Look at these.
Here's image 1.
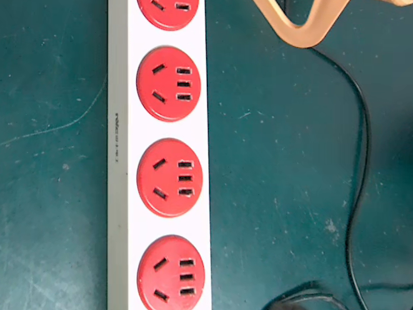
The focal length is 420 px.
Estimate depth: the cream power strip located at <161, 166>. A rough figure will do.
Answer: 209 millimetres
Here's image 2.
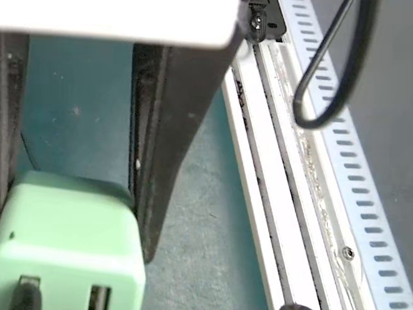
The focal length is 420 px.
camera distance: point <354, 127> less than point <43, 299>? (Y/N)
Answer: N
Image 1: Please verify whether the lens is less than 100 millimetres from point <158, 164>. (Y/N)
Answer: N
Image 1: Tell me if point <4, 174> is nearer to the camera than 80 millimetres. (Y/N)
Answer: N
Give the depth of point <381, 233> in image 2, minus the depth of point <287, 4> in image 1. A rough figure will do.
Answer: 146 millimetres
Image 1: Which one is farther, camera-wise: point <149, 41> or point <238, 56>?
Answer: point <238, 56>
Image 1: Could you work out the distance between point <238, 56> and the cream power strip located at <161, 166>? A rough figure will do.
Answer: 98 millimetres
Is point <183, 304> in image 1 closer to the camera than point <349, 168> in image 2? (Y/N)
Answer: Y
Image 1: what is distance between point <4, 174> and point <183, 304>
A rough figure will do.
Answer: 104 millimetres
